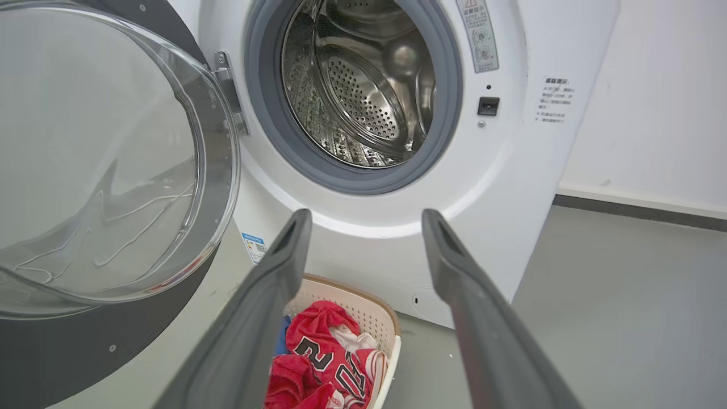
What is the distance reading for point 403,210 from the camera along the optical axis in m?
0.475

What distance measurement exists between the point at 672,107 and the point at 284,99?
3.212ft

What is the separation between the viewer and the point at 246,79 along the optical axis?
0.459 m

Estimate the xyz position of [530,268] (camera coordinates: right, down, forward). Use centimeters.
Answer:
(45.1, 18.1, 73.3)

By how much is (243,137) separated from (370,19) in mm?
433

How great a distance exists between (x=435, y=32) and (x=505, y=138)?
152mm

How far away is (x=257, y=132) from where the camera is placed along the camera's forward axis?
51.4 centimetres

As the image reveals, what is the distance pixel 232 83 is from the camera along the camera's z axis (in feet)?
1.532

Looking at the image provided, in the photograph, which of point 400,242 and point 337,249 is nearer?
point 400,242

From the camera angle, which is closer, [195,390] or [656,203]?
[195,390]

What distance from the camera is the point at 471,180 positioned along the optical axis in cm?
39.6

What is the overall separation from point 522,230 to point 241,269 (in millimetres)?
709

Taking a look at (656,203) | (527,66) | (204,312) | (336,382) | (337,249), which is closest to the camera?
(527,66)

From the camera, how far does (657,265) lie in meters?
0.709

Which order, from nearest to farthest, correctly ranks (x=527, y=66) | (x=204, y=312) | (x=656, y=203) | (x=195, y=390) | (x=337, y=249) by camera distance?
(x=195, y=390) < (x=527, y=66) < (x=337, y=249) < (x=204, y=312) < (x=656, y=203)

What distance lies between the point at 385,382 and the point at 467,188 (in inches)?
11.68

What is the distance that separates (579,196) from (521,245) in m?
0.679

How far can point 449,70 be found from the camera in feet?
1.098

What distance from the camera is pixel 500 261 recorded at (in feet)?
1.435

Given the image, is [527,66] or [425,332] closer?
[527,66]

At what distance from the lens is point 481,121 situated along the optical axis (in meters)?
0.350

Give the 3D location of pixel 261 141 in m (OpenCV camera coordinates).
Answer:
(-0.184, -0.111, 0.521)

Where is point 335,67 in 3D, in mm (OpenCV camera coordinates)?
(-69, -374, 784)
